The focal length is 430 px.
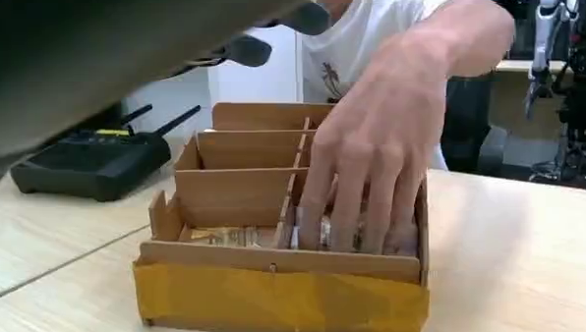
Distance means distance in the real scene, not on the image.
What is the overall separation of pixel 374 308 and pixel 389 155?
0.10m

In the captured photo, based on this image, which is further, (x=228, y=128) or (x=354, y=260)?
(x=228, y=128)

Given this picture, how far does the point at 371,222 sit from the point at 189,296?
13.2cm

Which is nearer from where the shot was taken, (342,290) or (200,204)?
(342,290)

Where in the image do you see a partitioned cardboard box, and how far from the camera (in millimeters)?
[285,304], 275 millimeters

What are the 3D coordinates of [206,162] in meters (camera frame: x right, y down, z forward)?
(-0.079, -0.003, 0.400)

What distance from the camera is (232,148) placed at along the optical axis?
15.37 inches

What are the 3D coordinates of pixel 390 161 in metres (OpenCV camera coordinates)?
(0.064, -0.003, 0.272)

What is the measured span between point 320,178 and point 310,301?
0.08 metres

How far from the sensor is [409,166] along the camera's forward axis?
28.0 centimetres

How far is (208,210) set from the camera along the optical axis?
1.222 feet

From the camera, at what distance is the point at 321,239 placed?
11.52 inches

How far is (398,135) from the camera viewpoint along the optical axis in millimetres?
280

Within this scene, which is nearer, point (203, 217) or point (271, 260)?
point (271, 260)

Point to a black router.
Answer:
(87,160)

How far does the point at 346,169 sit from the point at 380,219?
0.04 metres

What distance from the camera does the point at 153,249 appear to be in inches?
11.13

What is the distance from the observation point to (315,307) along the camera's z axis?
27.2 cm

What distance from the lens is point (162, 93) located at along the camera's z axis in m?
0.81
